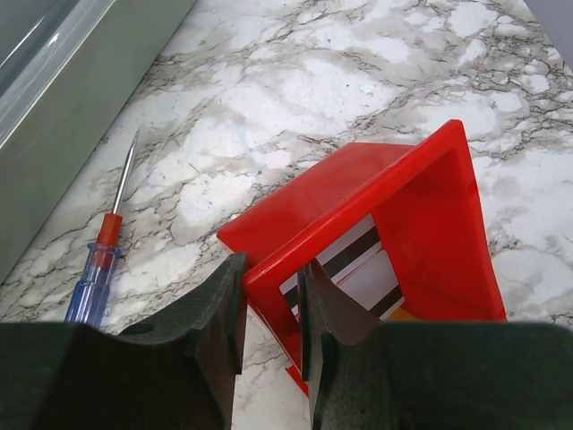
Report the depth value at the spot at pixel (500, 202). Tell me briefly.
Its depth is about 312 mm.

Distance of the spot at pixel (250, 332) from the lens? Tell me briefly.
That's 268 mm.

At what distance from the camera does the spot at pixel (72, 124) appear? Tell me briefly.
It's about 246 mm away.

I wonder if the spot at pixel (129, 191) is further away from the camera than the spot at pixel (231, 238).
yes

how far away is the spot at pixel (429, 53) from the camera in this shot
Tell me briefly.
I'd estimate 352 mm.

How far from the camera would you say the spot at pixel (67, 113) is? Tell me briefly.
Estimated at 235 mm.

